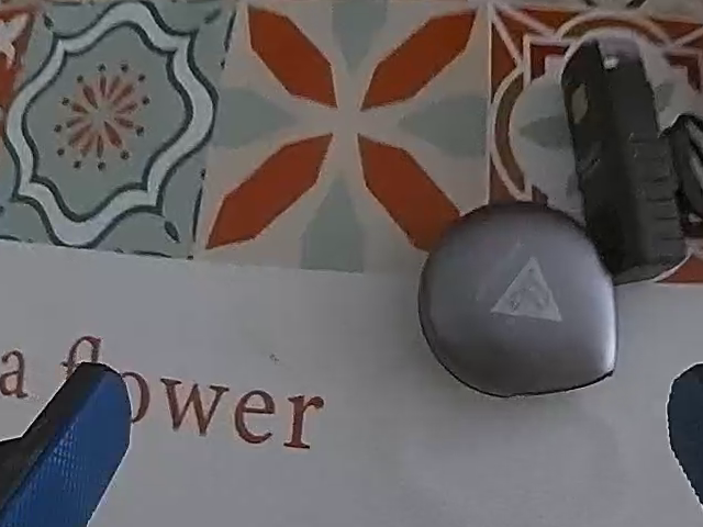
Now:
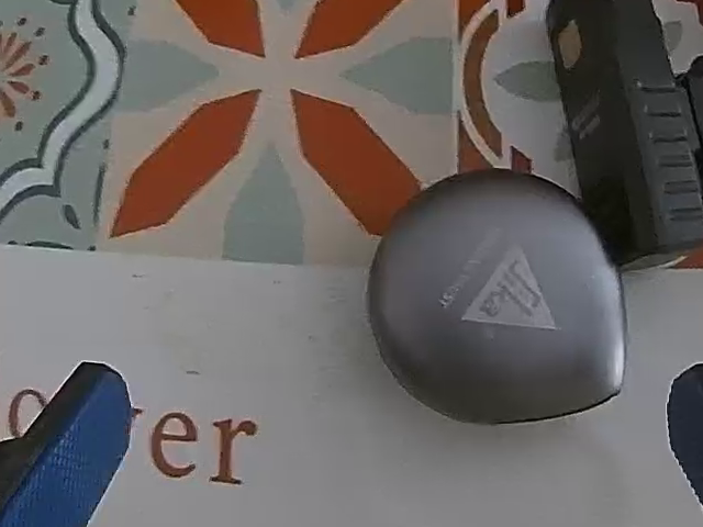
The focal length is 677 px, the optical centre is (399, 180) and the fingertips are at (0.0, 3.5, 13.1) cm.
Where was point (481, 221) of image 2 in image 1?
[507, 239]
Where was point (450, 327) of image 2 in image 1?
[481, 319]
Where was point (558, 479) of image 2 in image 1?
[564, 446]
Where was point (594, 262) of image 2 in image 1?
[594, 274]
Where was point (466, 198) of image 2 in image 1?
[495, 222]
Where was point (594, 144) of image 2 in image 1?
[596, 182]
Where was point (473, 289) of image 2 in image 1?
[499, 289]
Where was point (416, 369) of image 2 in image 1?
[454, 353]
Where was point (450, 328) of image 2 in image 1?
[481, 320]
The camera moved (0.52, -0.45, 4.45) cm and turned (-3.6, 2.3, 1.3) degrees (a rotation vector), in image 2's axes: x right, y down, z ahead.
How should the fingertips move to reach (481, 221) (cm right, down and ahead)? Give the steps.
Same point in image 1: (507, 239)
Lens distortion: small
Without the rotation = (507, 239) rotated by (3.6, -2.3, -1.3) degrees = (480, 194)
Disparity in y = 194 − 221 = -27 px
Pixels from centre = 194 − 180 = 14 px
Depth = (focal length × move down − pixels from centre × move ahead) ÷ disparity = (677 × (-0.45) − 14 × 4.45) ÷ (-27) = (-304.65 − 62.3) ÷ (-27) = -366.95 ÷ (-27) = 13.6 cm
Right of the camera = (x − centre x) × depth ÷ focal length = (481 − 399) × 13.6 ÷ 677 = 1.6 cm
Down from the camera = (y − centre y) × depth ÷ focal length = (221 − 180) × 13.6 ÷ 677 = 0.8 cm
Offset = (right, down, depth) − fingertips = (1.6, 0.8, 13.6) − (0.0, 3.5, 13.1) = (1.6, -2.7, 0.5) cm
If I closed now, would that point be between the fingertips? no
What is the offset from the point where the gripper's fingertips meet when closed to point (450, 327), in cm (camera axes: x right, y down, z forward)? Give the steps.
Same point in image 1: (481, 319)
Lens distortion: small
Without the rotation = (481, 319) rotated by (3.6, -2.3, -1.3) degrees = (455, 273)
Disparity in y = 273 − 327 = -54 px
Pixels from centre = 273 − 180 = 93 px
Depth = (focal length × move down − pixels from centre × move ahead) ÷ disparity = (677 × (-0.45) − 93 × 4.45) ÷ (-54) = (-304.65 − 413.85) ÷ (-54) = -718.5 ÷ (-54) = 13.3 cm
Right of the camera = (x − centre x) × depth ÷ focal length = (450 − 399) × 13.3 ÷ 677 = 1.0 cm
Down from the camera = (y − centre y) × depth ÷ focal length = (327 − 180) × 13.3 ÷ 677 = 2.9 cm
Offset = (right, down, depth) − fingertips = (1.0, 2.9, 13.3) − (0.0, 3.5, 13.1) = (1.0, -0.6, 0.2) cm
If I closed now, would that point be between the fingertips? yes
